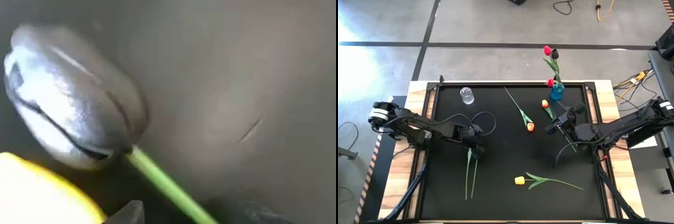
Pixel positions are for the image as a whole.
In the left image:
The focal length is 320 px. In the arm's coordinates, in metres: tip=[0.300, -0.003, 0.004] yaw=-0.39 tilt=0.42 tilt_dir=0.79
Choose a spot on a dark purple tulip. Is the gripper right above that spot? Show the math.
Dark purple tulip: pixel (73, 96)
Spot straight below the gripper: (190, 212)
Error right in the image ≈ -0.039 m
Error up in the image ≈ 0.038 m
Image right, in the arm's axes = (cos(yaw), sin(yaw)) = (cos(-0.39), sin(-0.39)) = (0.925, -0.380)
Image up, in the arm's axes = (-sin(yaw), cos(yaw)) = (0.380, 0.925)
Move = error right · image right + error up · image up = -0.039 · (0.925, -0.380) + 0.038 · (0.380, 0.925) = (-0.022, 0.050) m
New position = tip + move = (0.300, -0.003) + (-0.022, 0.050) = (0.278, 0.047) m
Distance to move = √((-0.022)² + 0.050²) = 0.055 m
Lined up (within 0.02 m)? 0.055 ≥ 0.02, so no
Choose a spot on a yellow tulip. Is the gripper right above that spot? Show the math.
Yellow tulip: pixel (29, 219)
Spot straight below the gripper: (190, 212)
Error right in the image ≈ -0.051 m
Error up in the image ≈ 0.002 m
Image right, in the arm's axes = (cos(yaw), sin(yaw)) = (cos(-0.39), sin(-0.39)) = (0.925, -0.380)
Image up, in the arm's axes = (-sin(yaw), cos(yaw)) = (0.380, 0.925)
Move = error right · image right + error up · image up = -0.051 · (0.925, -0.380) + 0.002 · (0.380, 0.925) = (-0.046, 0.021) m
New position = tip + move = (0.300, -0.003) + (-0.046, 0.021) = (0.254, 0.018) m
Distance to move = √((-0.046)² + 0.021²) = 0.051 m
Lined up (within 0.02 m)? 0.051 ≥ 0.02, so no
